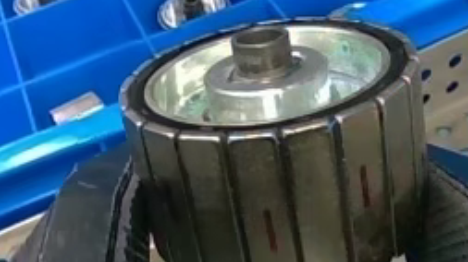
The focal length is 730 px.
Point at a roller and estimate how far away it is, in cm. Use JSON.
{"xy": [270, 146], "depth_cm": 7.6}
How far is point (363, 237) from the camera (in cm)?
8.2
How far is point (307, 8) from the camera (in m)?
0.33
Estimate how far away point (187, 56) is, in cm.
10.3
